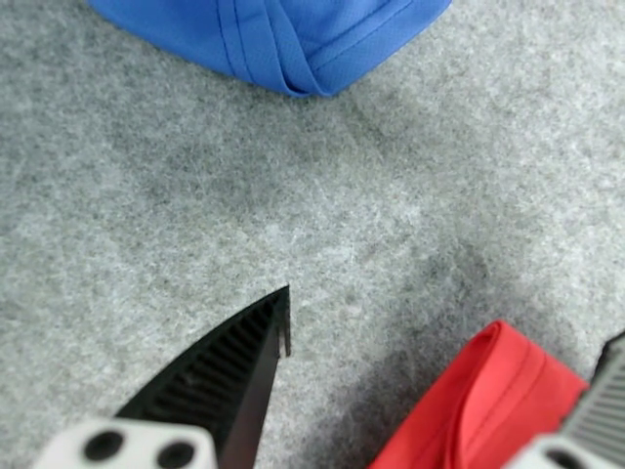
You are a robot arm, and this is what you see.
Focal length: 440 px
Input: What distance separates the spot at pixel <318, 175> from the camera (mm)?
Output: 163 millimetres
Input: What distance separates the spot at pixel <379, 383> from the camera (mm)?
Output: 166 millimetres
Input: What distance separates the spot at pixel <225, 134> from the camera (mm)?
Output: 154 millimetres
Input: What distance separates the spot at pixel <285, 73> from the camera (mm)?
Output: 148 millimetres
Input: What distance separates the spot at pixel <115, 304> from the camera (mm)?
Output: 144 millimetres
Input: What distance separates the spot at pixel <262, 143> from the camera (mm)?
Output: 158 millimetres
